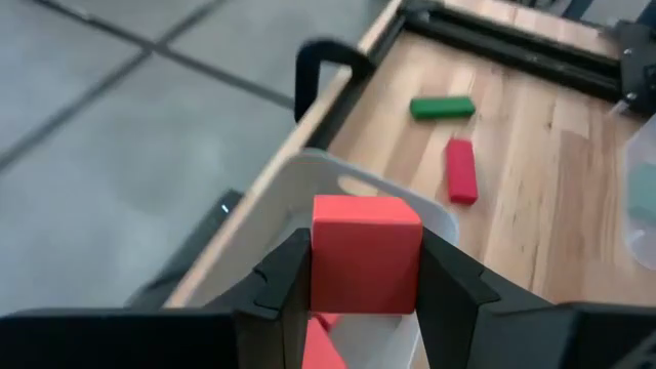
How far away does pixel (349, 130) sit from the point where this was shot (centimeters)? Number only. 38
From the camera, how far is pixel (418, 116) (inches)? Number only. 16
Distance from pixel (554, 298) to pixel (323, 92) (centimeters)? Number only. 31
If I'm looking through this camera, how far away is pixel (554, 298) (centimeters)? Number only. 29
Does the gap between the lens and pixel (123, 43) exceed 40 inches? yes
